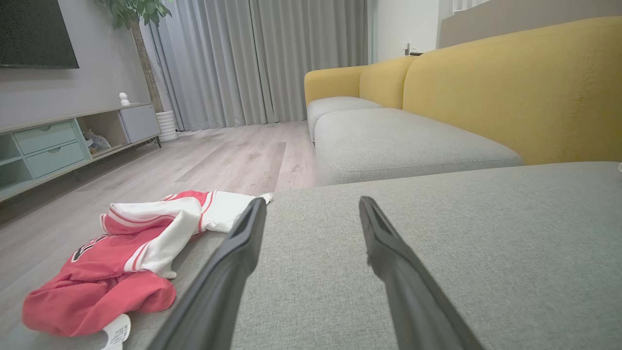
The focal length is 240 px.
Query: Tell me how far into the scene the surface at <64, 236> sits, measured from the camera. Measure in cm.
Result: 108.6 centimetres
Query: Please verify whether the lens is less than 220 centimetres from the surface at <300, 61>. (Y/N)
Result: N
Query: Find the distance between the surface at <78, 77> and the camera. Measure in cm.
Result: 203.8 centimetres
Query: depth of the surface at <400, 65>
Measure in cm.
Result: 163.9 centimetres
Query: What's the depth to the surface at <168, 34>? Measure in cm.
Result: 317.0 centimetres
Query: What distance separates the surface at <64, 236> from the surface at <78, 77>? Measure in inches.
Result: 71.0 inches
